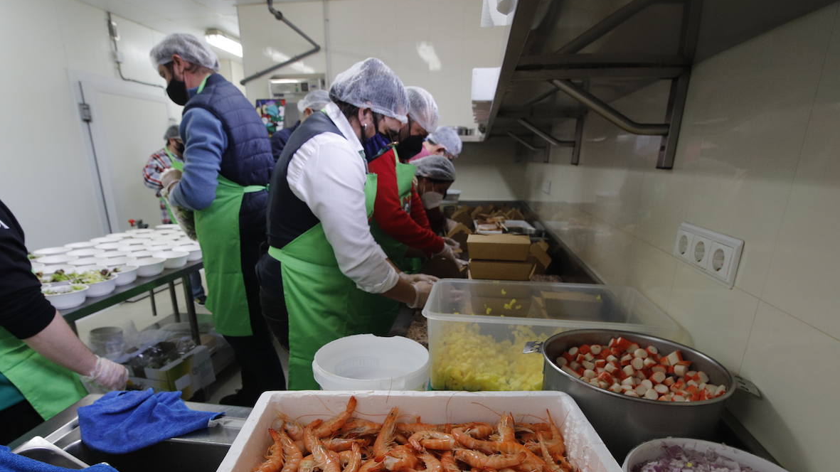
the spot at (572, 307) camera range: 1.153 meters.
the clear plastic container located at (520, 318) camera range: 0.902 meters.
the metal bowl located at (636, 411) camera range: 0.644 meters.
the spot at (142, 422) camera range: 0.815 meters.
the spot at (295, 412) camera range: 0.722 meters.
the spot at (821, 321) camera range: 0.586 meters.
